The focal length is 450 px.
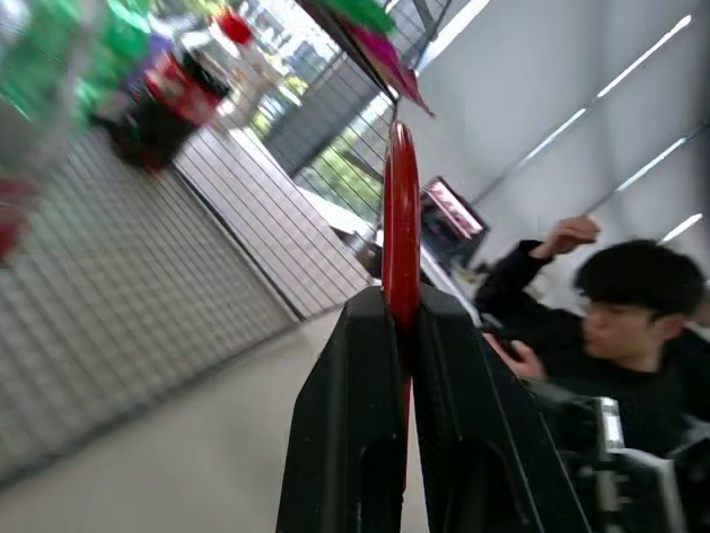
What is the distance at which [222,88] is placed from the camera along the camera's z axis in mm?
373

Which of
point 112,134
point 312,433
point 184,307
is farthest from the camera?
point 112,134

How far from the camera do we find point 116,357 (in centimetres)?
23.3

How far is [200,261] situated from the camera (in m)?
0.35

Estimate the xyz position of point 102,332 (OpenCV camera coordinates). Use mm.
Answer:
(-136, 36, 238)

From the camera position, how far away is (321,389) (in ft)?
0.22

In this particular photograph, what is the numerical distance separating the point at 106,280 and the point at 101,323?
3.5 centimetres

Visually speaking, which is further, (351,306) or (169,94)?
(169,94)

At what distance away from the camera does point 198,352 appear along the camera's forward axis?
27.5 centimetres

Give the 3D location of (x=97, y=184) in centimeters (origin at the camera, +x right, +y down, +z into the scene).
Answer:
(-18.8, -6.0, 32.5)

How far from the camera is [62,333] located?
22.2cm

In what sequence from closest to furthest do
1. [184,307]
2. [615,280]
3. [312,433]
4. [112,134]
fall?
1. [312,433]
2. [184,307]
3. [112,134]
4. [615,280]

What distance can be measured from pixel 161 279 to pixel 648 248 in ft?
2.87

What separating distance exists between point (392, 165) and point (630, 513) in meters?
0.24

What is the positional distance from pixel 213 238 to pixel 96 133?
0.418 feet

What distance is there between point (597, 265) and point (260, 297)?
740 mm

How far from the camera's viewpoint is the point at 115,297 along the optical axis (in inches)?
10.29

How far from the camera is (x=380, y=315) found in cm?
7.8

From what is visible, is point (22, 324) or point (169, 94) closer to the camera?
point (22, 324)

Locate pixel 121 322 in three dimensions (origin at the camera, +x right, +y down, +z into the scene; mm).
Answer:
(-132, 32, 251)

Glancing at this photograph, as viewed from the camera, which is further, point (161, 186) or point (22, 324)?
point (161, 186)

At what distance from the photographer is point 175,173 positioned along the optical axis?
417mm
